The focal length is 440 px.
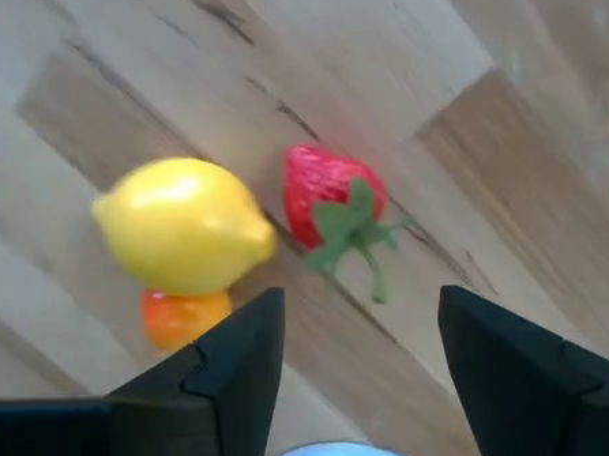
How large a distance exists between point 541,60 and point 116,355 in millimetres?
204

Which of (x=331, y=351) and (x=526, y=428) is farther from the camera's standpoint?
(x=331, y=351)

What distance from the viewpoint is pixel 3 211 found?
0.605 ft

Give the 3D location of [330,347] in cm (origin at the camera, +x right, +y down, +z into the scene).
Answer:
(1.1, 4.9, 18.0)

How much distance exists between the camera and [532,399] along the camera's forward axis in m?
0.066

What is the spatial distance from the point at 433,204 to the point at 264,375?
0.090 meters

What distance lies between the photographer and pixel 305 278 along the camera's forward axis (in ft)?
0.555

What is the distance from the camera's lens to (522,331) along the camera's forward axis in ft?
0.252

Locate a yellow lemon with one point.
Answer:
(184, 226)

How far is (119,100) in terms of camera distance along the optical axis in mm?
156

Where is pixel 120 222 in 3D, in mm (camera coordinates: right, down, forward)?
(-55, -2, 135)

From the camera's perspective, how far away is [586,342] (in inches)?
6.21

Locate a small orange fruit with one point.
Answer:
(185, 316)

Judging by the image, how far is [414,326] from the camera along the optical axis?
0.169m

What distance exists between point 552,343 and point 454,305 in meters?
0.024

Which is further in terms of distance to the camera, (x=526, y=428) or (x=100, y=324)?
(x=100, y=324)

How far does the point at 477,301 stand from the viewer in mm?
93

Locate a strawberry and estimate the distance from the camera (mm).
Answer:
(330, 198), 122 mm

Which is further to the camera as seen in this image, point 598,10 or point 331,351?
point 331,351

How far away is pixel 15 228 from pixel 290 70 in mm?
132
